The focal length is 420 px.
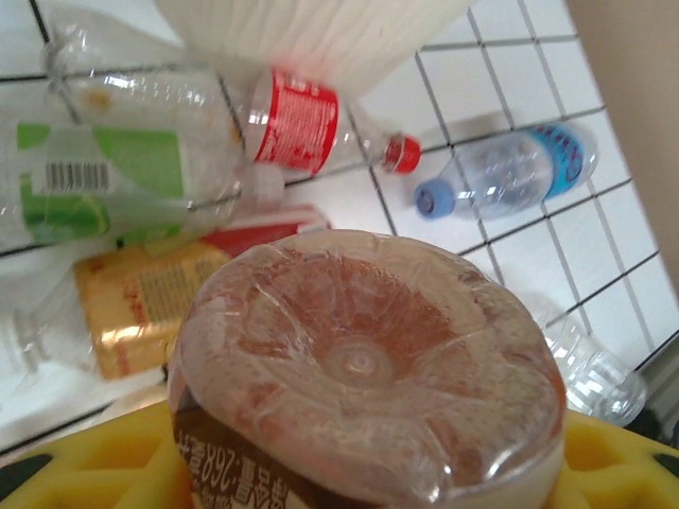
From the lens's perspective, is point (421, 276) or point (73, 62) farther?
point (73, 62)

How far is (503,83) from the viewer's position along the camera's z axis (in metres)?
0.457

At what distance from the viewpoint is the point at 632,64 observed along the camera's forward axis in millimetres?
557

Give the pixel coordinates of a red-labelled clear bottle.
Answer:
[302, 117]

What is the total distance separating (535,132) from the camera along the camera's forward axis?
0.370m

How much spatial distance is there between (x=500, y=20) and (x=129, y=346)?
1.660ft

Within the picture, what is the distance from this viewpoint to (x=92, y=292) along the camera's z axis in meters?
0.191

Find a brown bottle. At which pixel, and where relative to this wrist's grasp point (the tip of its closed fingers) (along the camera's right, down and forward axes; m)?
(366, 371), offset (0.003, -0.019, -0.037)

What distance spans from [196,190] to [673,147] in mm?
622

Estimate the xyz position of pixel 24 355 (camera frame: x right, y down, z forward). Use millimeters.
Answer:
(-147, 47, 196)

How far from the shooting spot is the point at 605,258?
1.591 ft

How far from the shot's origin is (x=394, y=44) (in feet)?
0.856

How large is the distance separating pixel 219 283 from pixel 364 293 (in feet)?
0.072

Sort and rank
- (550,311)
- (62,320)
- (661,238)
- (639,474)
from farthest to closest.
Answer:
(661,238) → (550,311) → (62,320) → (639,474)

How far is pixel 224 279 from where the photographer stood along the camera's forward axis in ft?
0.208

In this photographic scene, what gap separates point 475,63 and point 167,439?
474 mm

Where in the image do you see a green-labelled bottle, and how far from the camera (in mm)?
(74,180), 198 mm

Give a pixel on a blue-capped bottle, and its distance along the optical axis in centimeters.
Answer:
(509, 175), 35.3 centimeters

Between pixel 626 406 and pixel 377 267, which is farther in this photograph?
pixel 626 406

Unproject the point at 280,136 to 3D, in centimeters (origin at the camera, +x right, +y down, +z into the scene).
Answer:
(-3.5, -7.4, 25.9)

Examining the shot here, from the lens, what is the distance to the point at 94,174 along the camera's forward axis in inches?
7.99
